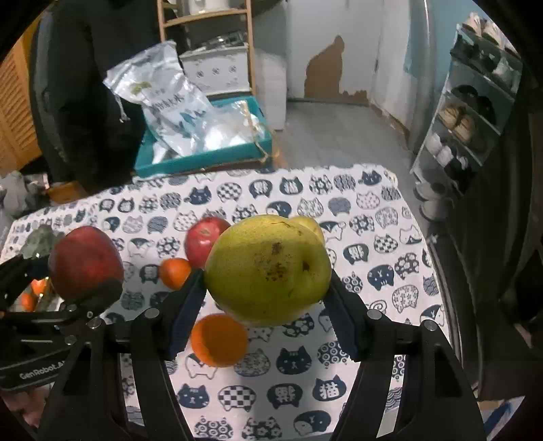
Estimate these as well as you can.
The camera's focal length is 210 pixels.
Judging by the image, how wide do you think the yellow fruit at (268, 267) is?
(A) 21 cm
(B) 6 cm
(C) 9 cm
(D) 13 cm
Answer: (B) 6 cm
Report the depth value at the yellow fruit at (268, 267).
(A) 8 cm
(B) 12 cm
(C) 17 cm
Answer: (A) 8 cm
